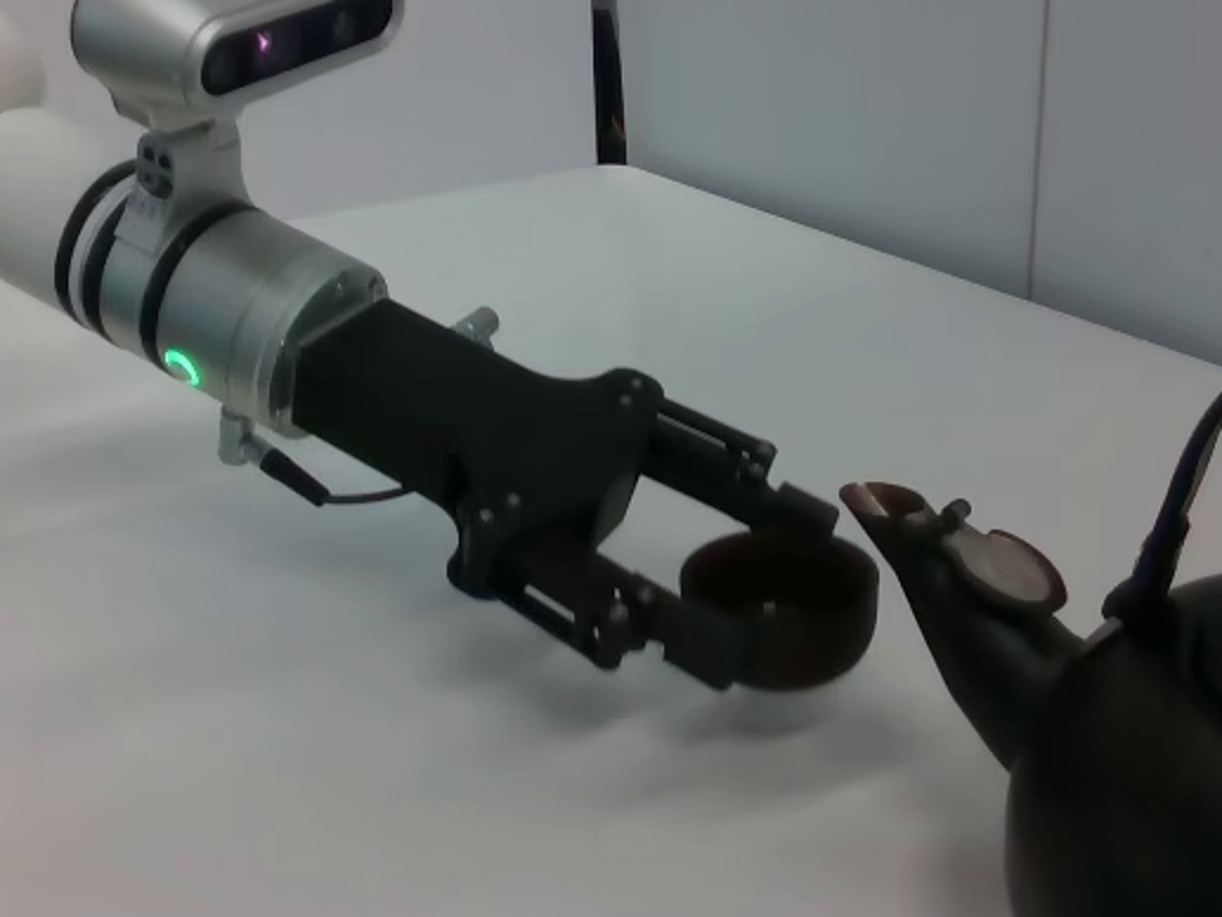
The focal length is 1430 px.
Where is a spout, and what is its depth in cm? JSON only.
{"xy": [986, 592], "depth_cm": 29.8}
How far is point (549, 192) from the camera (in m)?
0.973
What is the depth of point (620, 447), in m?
0.373
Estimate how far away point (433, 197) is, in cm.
97.0
